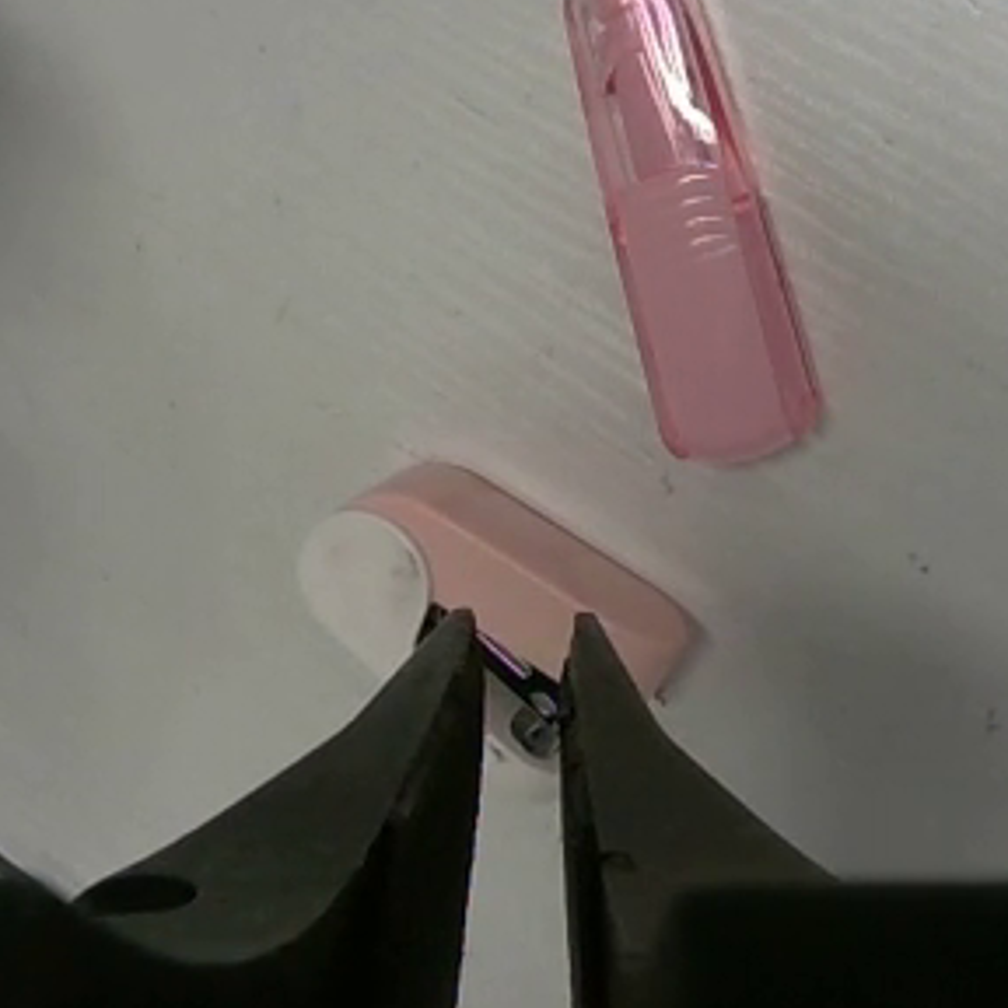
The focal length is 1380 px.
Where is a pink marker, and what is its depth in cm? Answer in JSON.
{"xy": [691, 208], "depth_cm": 22.0}
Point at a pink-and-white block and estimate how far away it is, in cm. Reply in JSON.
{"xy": [512, 568], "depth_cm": 23.8}
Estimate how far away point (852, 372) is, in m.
0.231
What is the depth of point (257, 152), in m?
0.256
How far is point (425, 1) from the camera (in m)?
0.237
